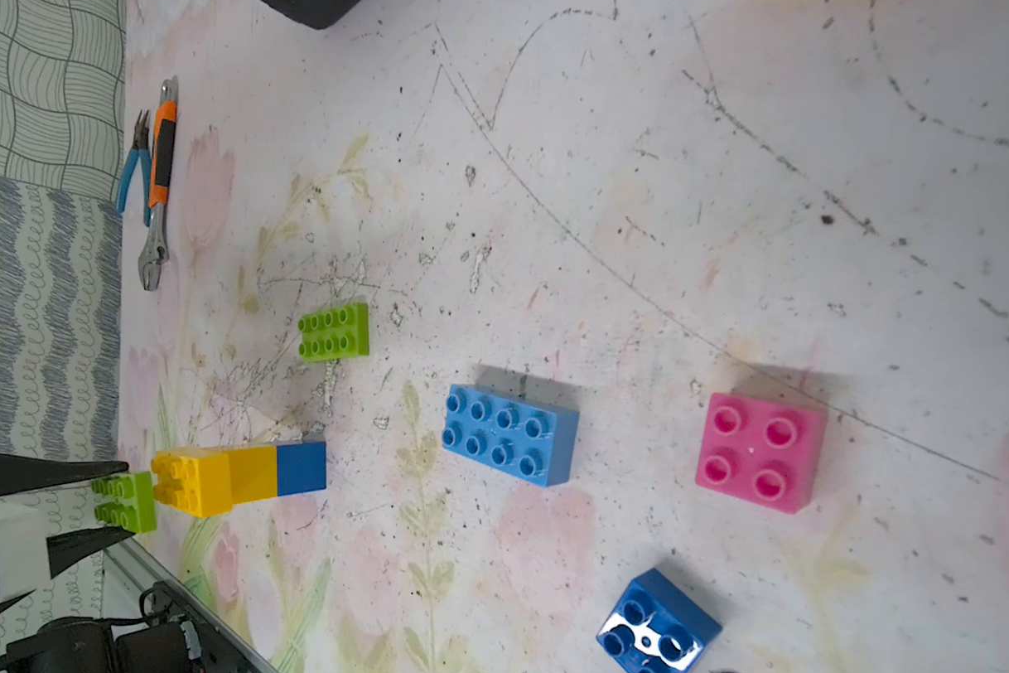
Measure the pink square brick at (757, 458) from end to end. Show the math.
Actual span ≈ 3.2 cm
Edge pixels: (749, 501), (769, 402)
Span in the image = √((769 − 749)² + (501 − 402)²) = 101 px
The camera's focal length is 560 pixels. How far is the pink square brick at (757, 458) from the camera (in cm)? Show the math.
Distance = focal length × actual span / span in the image = 560 × 3.2 / 101 = 17.7 cm
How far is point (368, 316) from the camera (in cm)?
36.0
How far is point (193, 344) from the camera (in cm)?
55.6
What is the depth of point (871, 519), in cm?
18.0
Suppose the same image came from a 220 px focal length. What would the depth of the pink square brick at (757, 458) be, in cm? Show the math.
Distance = focal length × actual span / span in the image = 220 × 3.2 / 101 = 7.0 cm
